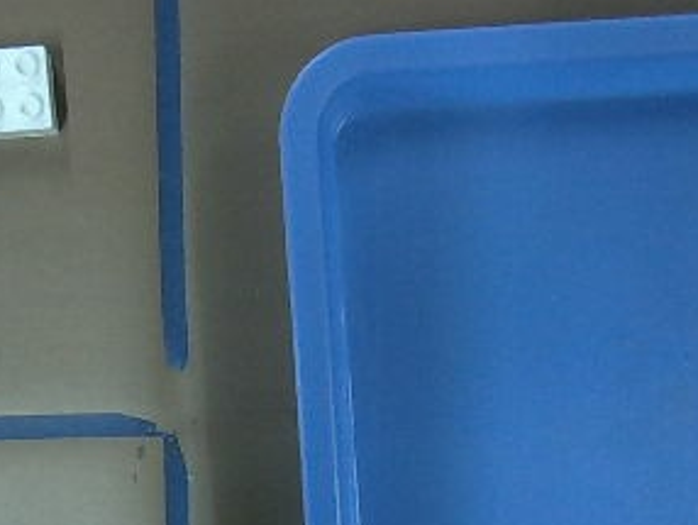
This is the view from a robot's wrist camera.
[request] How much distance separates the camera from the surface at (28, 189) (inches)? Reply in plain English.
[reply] The surface at (28, 189) sits 18.1 inches from the camera.
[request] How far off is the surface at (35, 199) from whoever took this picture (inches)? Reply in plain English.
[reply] Looking through the camera, the surface at (35, 199) is about 18.1 inches away.
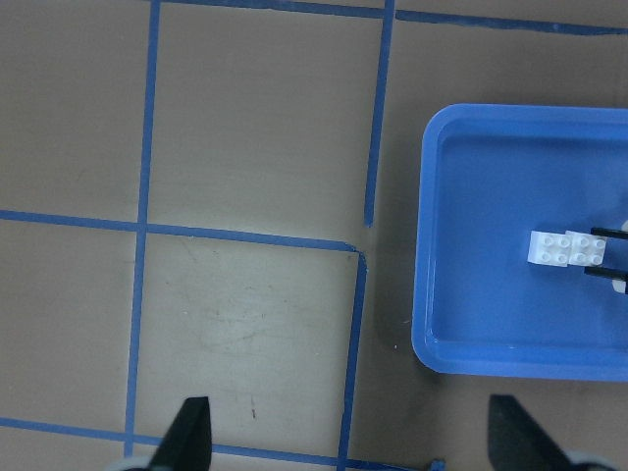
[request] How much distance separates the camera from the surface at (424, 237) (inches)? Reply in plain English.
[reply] The surface at (424, 237) sits 17.5 inches from the camera.
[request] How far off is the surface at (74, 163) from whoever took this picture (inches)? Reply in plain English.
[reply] Looking through the camera, the surface at (74, 163) is about 19.2 inches away.
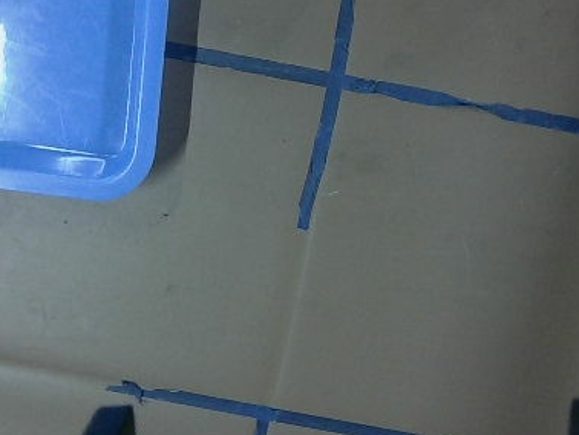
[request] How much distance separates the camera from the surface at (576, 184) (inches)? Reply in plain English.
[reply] The surface at (576, 184) sits 18.5 inches from the camera.
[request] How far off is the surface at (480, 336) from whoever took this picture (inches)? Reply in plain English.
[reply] Looking through the camera, the surface at (480, 336) is about 19.6 inches away.
